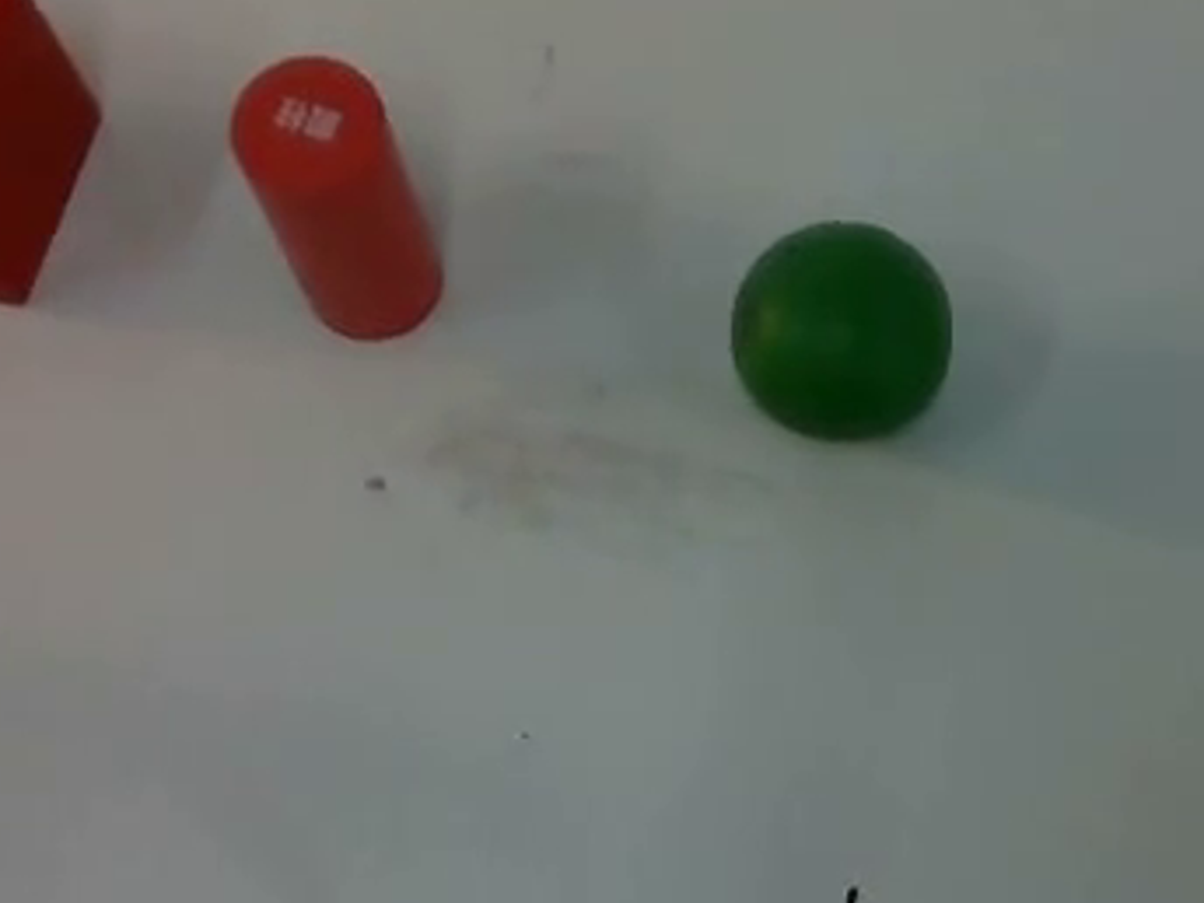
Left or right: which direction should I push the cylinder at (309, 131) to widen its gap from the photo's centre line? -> Left
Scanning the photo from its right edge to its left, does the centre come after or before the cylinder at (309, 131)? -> Before
